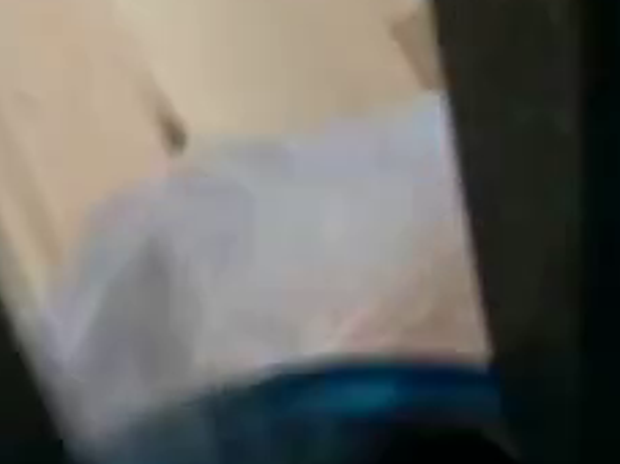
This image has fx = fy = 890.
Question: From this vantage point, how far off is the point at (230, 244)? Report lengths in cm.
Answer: roughly 15.7 centimetres

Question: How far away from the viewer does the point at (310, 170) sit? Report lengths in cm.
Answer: roughly 15.7 centimetres

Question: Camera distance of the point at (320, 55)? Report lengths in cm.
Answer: roughly 15.8 centimetres

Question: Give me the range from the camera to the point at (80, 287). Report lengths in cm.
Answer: roughly 16.2 centimetres

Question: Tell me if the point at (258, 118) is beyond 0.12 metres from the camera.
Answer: yes

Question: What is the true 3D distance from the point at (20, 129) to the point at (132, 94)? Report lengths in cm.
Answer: roughly 2.2 centimetres

